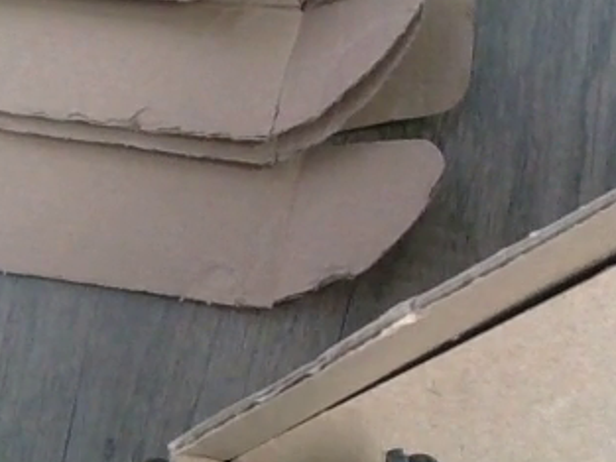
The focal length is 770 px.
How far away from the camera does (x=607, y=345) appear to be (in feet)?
0.398

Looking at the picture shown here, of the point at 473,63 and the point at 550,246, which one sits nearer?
the point at 550,246

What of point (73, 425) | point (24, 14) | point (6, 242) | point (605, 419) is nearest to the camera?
point (605, 419)

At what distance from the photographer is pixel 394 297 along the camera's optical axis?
24.7 centimetres

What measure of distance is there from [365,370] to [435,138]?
6.16 inches

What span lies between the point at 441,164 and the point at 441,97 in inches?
1.24

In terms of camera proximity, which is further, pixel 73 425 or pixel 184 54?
pixel 184 54

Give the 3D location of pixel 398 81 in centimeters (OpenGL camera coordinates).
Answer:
(3.0, 5.0, -26.0)

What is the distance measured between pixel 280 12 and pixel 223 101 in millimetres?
43

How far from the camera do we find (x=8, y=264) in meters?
0.260

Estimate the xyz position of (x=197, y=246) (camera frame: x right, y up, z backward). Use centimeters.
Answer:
(-3.6, -0.5, -25.4)

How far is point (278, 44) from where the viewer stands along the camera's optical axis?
272mm

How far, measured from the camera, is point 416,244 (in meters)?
0.252

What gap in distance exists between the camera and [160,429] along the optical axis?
0.239 m

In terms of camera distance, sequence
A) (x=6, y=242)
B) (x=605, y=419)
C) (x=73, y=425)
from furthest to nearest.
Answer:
1. (x=6, y=242)
2. (x=73, y=425)
3. (x=605, y=419)

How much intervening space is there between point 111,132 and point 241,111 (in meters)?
0.047

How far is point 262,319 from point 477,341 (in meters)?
0.133

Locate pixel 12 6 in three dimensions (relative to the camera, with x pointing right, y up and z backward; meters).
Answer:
(-0.111, 0.084, -0.284)

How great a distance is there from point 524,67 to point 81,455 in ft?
0.644

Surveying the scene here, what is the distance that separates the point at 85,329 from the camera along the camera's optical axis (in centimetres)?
25.3

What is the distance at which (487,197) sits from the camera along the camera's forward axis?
0.255 m

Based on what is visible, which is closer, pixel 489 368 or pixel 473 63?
pixel 489 368

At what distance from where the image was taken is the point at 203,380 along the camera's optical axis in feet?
0.798
